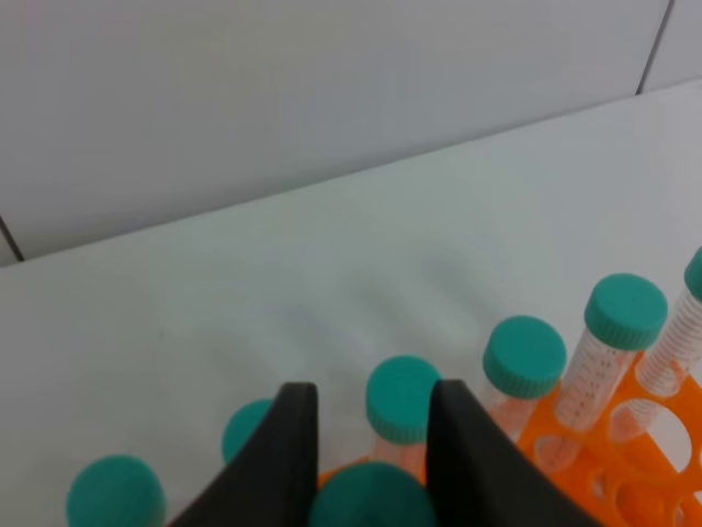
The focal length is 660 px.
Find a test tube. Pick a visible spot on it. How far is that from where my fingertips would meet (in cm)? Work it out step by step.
Where the fingertips would meet: pixel (374, 430), depth: about 12.4 cm
Test tube: pixel (372, 497), depth: about 10.0 cm
Ahead = object depth - fingertip depth = 10.0 - 12.4 = -2.4 cm
Right of the fingertips: about -0.1 cm
Down from the fingertips: about 0.4 cm
Straight-line distance = sqrt(ahead^2 + right^2 + down^2) = sqrt((-2.4)^2 + (-0.1)^2 + 0.4^2) = 2.4 cm
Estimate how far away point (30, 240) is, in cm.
34.5
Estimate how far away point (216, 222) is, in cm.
36.0
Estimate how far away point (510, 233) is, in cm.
35.8
